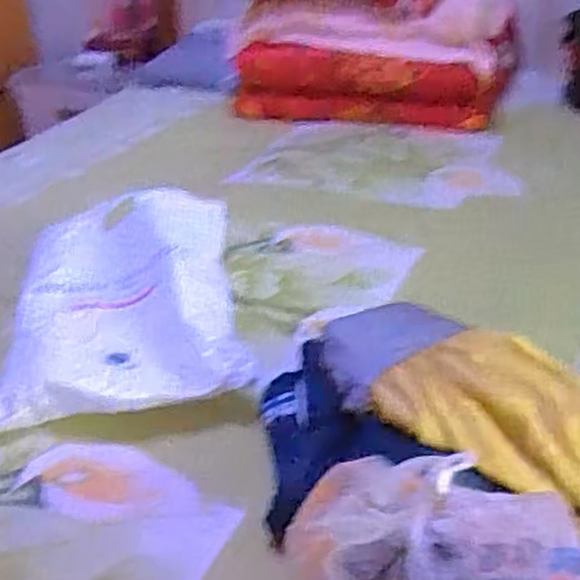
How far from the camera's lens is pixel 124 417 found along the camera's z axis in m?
0.811

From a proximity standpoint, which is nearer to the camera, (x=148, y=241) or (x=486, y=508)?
(x=486, y=508)

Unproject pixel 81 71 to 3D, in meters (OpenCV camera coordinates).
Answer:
(-0.625, -0.654, 2.154)

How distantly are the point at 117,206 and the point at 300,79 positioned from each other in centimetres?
72.8

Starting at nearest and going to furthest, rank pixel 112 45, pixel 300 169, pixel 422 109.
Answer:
pixel 300 169 → pixel 422 109 → pixel 112 45

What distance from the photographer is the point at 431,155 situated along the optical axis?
4.800 feet

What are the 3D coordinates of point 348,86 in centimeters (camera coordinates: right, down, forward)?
(12.8, -44.8, 160.2)

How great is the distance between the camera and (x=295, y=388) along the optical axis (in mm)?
804

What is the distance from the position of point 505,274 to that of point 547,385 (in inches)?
22.63

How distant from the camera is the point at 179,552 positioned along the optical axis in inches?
26.51

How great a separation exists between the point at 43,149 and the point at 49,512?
1134 millimetres

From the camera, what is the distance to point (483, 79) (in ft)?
4.943

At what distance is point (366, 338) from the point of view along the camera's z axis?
0.760 meters

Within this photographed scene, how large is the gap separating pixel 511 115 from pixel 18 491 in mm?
1388

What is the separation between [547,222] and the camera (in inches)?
48.11

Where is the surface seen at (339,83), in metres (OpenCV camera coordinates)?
(0.108, -0.455, 1.603)

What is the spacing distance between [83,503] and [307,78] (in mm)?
1151

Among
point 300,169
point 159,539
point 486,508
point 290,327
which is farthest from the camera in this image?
point 300,169

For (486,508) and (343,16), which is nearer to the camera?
(486,508)

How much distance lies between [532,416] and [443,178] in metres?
0.779

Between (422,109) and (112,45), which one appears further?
(112,45)

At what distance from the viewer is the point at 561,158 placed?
1679mm

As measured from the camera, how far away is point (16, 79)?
7.305 ft
